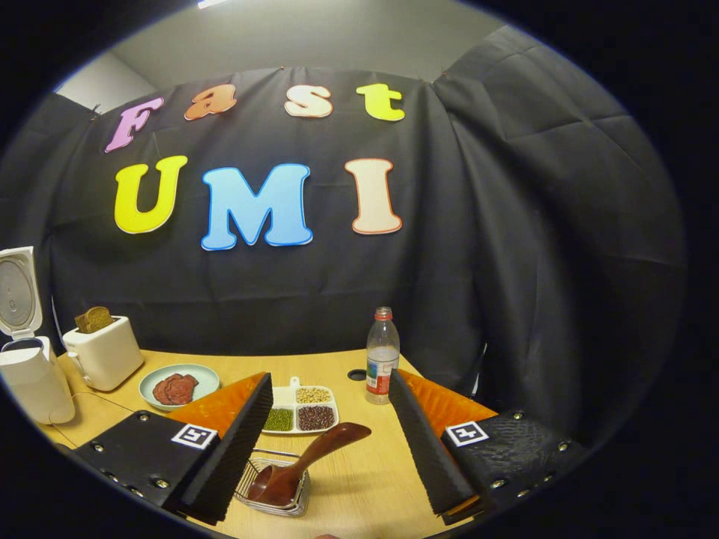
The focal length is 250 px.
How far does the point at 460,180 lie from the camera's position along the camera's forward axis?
2.448ft

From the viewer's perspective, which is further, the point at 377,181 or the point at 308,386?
the point at 377,181

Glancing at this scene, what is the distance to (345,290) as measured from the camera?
0.733 m

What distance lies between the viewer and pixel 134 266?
1.820 ft

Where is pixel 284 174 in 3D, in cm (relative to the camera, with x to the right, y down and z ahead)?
(-23.2, -34.5, 69.0)

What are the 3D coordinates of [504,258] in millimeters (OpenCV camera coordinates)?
(426, -37, 614)

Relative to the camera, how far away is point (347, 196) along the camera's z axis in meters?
0.737

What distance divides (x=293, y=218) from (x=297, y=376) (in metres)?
0.507

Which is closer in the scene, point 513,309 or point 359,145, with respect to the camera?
point 513,309

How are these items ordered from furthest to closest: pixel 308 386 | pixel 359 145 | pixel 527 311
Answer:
pixel 359 145, pixel 527 311, pixel 308 386

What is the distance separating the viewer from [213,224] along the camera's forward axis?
63.6 centimetres

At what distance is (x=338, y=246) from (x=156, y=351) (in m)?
0.773

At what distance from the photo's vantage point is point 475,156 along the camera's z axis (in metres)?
0.702

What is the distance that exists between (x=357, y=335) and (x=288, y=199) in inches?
20.88

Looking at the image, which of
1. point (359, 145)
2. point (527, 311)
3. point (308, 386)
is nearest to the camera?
point (308, 386)

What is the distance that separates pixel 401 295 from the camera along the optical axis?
2.538 ft

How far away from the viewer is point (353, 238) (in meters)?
0.740

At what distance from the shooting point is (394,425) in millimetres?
325

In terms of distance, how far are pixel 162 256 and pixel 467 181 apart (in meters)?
1.072

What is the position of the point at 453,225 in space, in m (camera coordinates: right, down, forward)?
(0.312, -0.162, 0.742)

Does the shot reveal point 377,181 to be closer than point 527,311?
No

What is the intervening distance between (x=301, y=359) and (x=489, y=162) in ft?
3.011

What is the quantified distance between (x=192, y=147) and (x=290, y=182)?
43.0cm
